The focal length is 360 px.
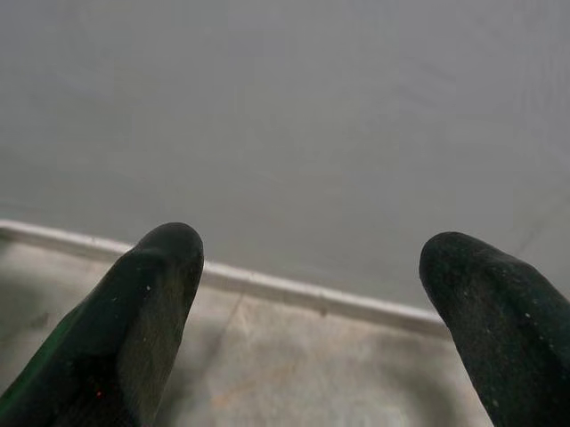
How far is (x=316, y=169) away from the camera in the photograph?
39.8cm

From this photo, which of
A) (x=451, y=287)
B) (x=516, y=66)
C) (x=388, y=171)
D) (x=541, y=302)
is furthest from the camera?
(x=388, y=171)

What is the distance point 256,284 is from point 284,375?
0.567 ft

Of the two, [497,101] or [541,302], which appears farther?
[497,101]

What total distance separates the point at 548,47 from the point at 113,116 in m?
0.41

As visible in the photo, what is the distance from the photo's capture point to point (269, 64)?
30.5 cm

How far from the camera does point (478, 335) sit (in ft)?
0.25

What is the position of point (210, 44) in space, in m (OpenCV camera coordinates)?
(-0.067, -0.144, 0.304)

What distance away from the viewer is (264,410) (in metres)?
0.63

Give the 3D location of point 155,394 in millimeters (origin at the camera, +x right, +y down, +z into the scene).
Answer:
(-27, 36, 73)

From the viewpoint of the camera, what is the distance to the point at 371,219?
448 millimetres

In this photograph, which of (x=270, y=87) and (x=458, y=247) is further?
(x=270, y=87)

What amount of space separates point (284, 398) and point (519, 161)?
1.750 feet

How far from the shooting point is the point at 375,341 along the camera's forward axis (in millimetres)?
688

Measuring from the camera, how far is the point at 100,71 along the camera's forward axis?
14.03 inches

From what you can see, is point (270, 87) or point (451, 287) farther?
point (270, 87)

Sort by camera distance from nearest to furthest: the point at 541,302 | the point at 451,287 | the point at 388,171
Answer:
the point at 541,302, the point at 451,287, the point at 388,171

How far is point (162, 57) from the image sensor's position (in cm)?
32.6

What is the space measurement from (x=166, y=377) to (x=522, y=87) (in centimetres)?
30.8

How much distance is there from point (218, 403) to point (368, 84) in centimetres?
58.8

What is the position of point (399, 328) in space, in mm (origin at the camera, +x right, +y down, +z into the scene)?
(209, 218, 695)

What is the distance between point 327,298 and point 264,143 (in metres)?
0.37

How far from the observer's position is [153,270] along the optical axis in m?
0.07
